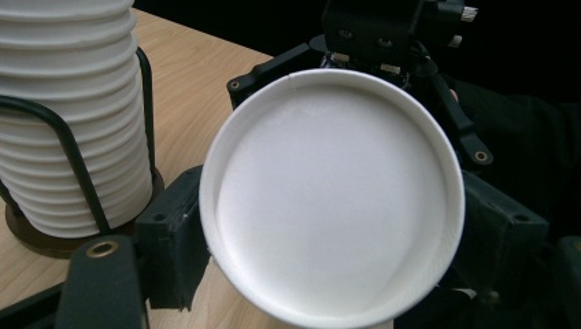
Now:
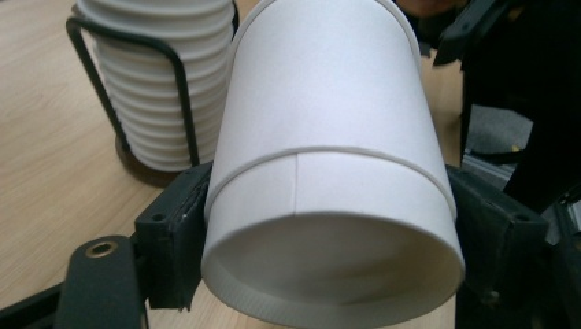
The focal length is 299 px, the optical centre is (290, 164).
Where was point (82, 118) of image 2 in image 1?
out of view
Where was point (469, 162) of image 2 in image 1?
hidden
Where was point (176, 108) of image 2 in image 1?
[68, 173]
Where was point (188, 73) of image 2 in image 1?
[76, 135]
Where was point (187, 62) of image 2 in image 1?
[72, 124]
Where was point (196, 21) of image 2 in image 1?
[82, 81]
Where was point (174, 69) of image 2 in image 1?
[56, 132]
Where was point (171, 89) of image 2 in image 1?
[61, 153]
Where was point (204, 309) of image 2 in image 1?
out of view
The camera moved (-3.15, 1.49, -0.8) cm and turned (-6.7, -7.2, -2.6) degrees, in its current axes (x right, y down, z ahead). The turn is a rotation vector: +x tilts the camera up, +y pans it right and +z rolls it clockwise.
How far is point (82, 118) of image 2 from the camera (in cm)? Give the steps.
In image 1: out of view, so can't triangulate
Depth by eye ≈ 27.7 cm
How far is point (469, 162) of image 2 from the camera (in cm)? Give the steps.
In image 1: hidden, so can't triangulate
Depth by eye ≈ 113.4 cm
